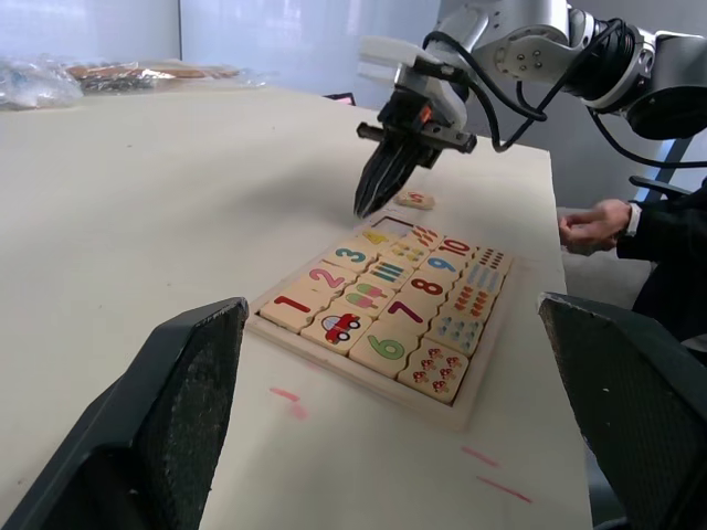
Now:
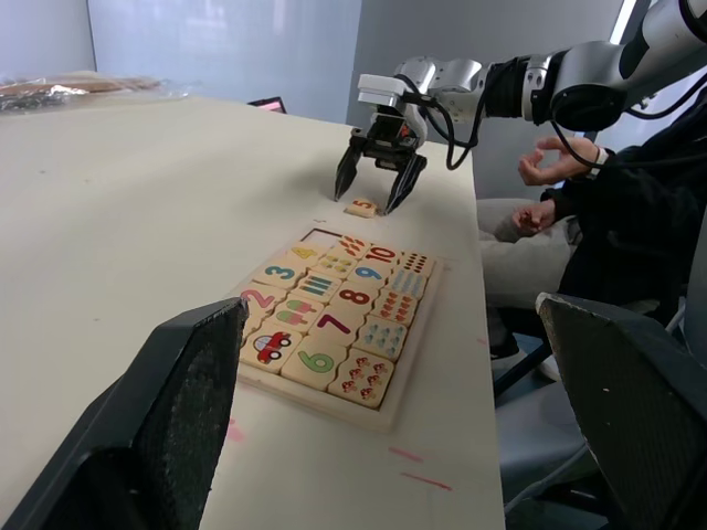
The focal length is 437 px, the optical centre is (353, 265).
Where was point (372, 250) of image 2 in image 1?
[446, 242]
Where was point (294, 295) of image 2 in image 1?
[364, 279]
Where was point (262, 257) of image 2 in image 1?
[332, 239]
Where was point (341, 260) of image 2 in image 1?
[414, 249]
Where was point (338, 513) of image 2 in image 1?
[406, 510]
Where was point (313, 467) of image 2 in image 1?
[380, 457]
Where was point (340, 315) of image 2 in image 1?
[412, 303]
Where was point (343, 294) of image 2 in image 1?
[414, 283]
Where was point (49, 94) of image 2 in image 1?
[139, 77]
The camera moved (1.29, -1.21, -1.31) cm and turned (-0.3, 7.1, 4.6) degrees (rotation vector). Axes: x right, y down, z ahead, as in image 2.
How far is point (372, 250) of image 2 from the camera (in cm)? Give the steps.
Match in image 1: (446, 242)
Lens distortion: small
Without the rotation = (446, 242) rotated by (0.3, -7.1, -4.6) degrees = (388, 235)
Shift in x = 388 - 372 = 16 px
Pixels from centre = 388 - 353 = 35 px
Depth = (focal length × move right - pixels from centre × move ahead) / shift = (437 × 1.29 - 35 × (-1.31)) / 16 = (563.73 - (-45.85)) / 16 = 609.58 / 16 = 38.1 cm
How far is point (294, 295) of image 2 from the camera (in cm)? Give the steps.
Match in image 1: (364, 279)
Lens distortion: small
Without the rotation = (364, 279) rotated by (0.3, -7.1, -4.6) degrees = (311, 278)
Shift in x = 311 - 294 = 17 px
Pixels from centre = 311 - 353 = -42 px
Depth = (focal length × move right - pixels from centre × move ahead) / shift = (437 × 1.29 - (-42) × (-1.31)) / 17 = (563.73 - 55.02) / 17 = 508.71 / 17 = 29.9 cm
